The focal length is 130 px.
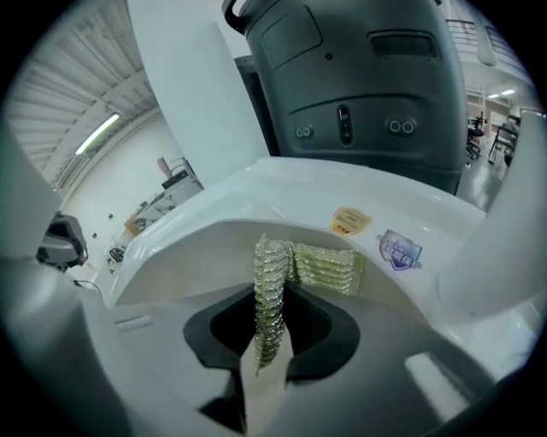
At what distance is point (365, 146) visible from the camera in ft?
0.713

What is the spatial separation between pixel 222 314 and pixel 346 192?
0.163 meters

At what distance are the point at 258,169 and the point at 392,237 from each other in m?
0.301

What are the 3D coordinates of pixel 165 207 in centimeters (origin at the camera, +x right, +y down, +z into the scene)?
(-53.4, -4.1, 53.0)

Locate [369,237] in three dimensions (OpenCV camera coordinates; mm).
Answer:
(84, 19, 96)

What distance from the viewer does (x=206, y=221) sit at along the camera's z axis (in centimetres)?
25.6

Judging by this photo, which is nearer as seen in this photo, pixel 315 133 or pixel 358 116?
pixel 358 116

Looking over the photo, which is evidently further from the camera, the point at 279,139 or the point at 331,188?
the point at 279,139

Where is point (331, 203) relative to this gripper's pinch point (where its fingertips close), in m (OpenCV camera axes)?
(0.075, -0.068, 0.036)

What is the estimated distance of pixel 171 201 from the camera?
537 millimetres

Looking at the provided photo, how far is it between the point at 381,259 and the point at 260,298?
9.7 cm

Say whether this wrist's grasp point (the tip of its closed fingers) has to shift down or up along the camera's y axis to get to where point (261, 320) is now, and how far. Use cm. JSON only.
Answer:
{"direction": "down", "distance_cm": 2.7}

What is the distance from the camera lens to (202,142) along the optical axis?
28.8 cm

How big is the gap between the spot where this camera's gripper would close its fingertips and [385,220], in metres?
0.122

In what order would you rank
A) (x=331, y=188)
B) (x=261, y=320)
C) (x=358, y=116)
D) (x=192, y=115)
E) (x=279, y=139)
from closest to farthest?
(x=261, y=320) → (x=331, y=188) → (x=358, y=116) → (x=192, y=115) → (x=279, y=139)

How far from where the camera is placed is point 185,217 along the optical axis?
272 mm

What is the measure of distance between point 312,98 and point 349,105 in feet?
0.287

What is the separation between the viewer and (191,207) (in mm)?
286

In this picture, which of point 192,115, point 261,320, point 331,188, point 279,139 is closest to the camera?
point 261,320

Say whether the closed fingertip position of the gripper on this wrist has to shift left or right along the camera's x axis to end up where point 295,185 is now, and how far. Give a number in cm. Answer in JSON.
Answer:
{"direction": "right", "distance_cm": 4.2}

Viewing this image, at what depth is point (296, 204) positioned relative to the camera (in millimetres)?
170

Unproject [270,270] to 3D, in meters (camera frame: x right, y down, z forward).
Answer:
(-0.002, 0.038, 0.086)

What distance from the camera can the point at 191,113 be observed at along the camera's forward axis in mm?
243

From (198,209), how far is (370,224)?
31.9cm

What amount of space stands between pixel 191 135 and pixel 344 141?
0.375 metres

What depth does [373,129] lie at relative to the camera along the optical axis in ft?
0.603

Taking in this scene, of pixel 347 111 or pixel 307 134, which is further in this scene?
pixel 307 134
